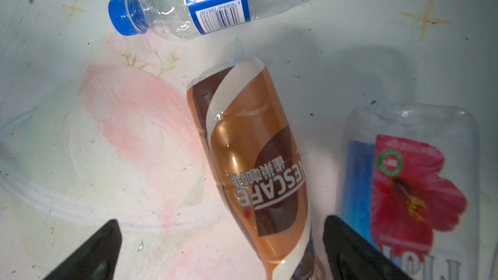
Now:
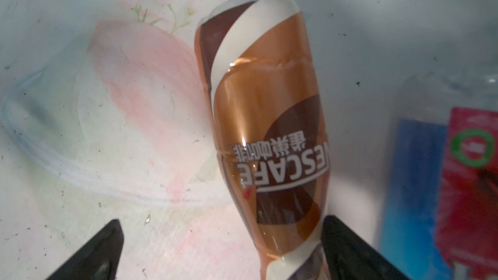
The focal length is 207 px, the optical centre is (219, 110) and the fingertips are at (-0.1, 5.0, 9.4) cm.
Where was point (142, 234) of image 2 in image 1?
[136, 261]
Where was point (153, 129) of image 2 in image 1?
[144, 161]
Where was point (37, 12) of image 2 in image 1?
[27, 57]
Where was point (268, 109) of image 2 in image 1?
[254, 144]
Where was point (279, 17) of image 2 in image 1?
[252, 75]
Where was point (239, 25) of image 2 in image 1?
[224, 84]
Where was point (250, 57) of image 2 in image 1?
[235, 107]
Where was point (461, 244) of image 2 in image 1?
[386, 232]
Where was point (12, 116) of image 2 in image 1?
out of view
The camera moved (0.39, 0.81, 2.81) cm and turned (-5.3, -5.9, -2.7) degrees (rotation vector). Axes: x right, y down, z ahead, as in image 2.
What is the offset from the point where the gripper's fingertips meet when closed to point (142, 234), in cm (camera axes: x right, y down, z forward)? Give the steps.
In image 1: (136, 261)
Lens distortion: small
Without the rotation = (136, 261) rotated by (5.3, 5.9, 2.7) degrees = (158, 226)
Parallax in x = 158 − 142 = 16 px
Pixels from centre = 158 − 219 = -61 px
Depth = (focal length × move right − pixels from centre × move ahead) / parallax = (207 × 0.39 − (-61) × 2.81) / 16 = (80.73 − (-171.41)) / 16 = 252.14 / 16 = 15.8 cm
Right of the camera ≈ -5.9 cm
Down from the camera ≈ 8.8 cm
Offset = (right, down, depth) − fingertips = (-5.9, 8.8, 15.8) − (-0.1, 5.0, 9.4) = (-5.8, 3.8, 6.4) cm
Between the fingers? no
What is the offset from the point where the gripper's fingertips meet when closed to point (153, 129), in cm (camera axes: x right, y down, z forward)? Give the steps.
In image 1: (144, 161)
Lens distortion: small
Without the rotation = (144, 161) rotated by (5.3, 5.9, 2.7) degrees = (167, 137)
Parallax in x = 167 − 153 = 14 px
Pixels from centre = 167 − 219 = -52 px
Depth = (focal length × move right − pixels from centre × move ahead) / parallax = (207 × 0.39 − (-52) × 2.81) / 14 = (80.73 − (-146.12)) / 14 = 226.85 / 14 = 16.2 cm
Right of the camera = (x − centre x) × depth / focal length = (153 − 219) × 16.2 / 207 = -5.2 cm
Down from the camera = (y − centre y) × depth / focal length = (129 − 110) × 16.2 / 207 = 1.5 cm
Offset = (right, down, depth) − fingertips = (-5.2, 1.5, 16.2) − (-0.1, 5.0, 9.4) = (-5.1, -3.5, 6.8) cm
Between the fingers? no
